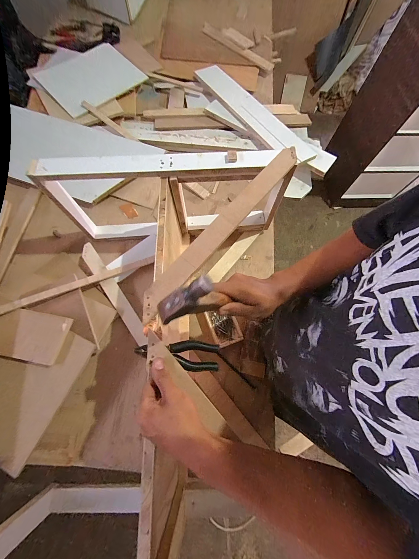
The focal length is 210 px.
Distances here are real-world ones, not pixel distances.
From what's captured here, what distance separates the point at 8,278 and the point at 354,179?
1855 mm

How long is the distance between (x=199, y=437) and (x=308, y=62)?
7.753 ft

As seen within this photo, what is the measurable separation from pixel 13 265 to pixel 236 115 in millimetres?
953

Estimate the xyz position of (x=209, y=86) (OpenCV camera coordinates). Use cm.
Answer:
(-0.1, -83.8, 92.9)

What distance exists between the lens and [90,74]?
102.0cm

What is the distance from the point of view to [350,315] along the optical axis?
0.888ft

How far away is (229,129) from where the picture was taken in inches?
33.87

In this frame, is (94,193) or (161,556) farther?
(94,193)

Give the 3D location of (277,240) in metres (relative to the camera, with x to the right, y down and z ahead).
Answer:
(0.462, -0.266, 1.462)

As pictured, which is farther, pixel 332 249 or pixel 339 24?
pixel 339 24

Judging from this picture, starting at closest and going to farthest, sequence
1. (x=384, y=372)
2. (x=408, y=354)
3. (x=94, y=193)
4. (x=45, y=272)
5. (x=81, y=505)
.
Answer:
(x=408, y=354) → (x=384, y=372) → (x=81, y=505) → (x=45, y=272) → (x=94, y=193)

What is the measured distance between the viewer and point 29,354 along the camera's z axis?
521 mm

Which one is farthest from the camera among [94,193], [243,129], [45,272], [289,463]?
[243,129]

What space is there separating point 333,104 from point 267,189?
2.05 meters

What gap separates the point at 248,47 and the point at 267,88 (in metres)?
0.20

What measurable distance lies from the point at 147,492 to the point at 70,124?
3.540ft

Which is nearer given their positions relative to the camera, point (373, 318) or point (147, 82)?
point (373, 318)

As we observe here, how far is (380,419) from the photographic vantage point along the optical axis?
0.672 ft

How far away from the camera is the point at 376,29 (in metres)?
1.49

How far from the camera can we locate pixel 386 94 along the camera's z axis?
1031 mm

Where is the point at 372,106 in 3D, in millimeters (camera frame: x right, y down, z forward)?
(831, -880, 1094)

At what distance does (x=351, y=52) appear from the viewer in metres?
1.54

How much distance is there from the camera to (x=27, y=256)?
699 mm
